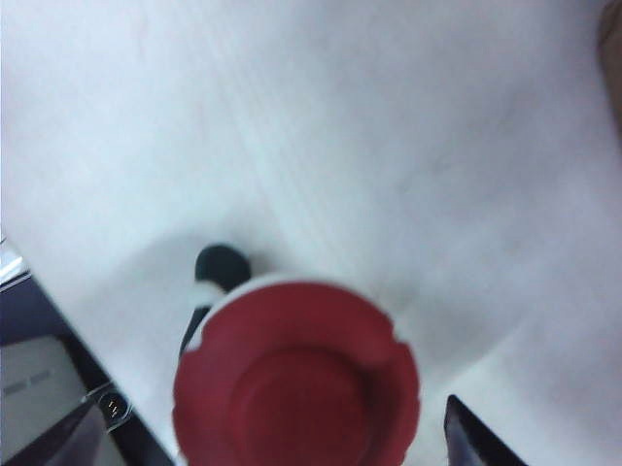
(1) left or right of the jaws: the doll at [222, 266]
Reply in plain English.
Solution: To center on the doll at [222, 266], the arm must translate left.
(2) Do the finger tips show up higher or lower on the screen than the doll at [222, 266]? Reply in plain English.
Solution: In the picture, the finger tips appear lower than the doll at [222, 266].
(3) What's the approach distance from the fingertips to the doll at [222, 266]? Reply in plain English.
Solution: In the pointing direction, the distance still to close between the jaws and the doll at [222, 266] is 0.069 m.
